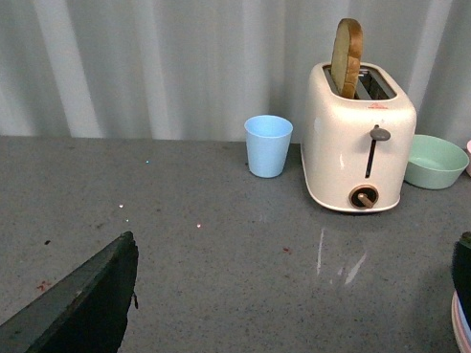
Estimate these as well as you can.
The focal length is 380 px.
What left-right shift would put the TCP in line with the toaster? Right: 11.7 cm
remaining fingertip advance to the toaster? About 35.7 cm
